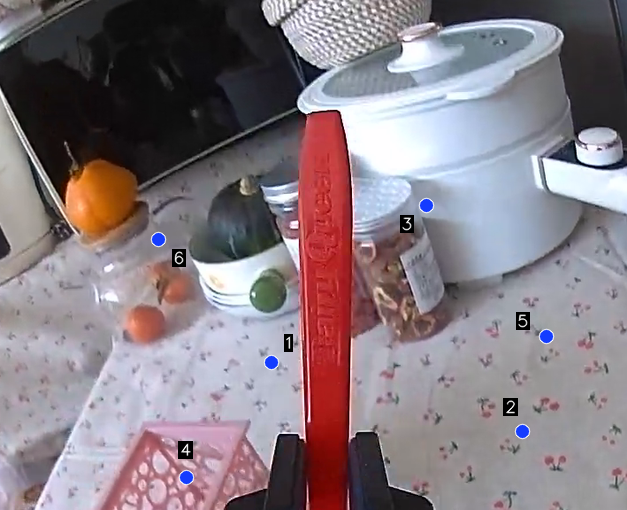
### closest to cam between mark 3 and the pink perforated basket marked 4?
pink perforated basket marked 4

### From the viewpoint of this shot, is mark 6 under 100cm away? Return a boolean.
true

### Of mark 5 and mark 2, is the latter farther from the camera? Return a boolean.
false

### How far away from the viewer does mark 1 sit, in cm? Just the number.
46.8

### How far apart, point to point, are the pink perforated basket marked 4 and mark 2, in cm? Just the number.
21.4

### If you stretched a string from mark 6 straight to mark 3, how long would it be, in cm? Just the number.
29.5

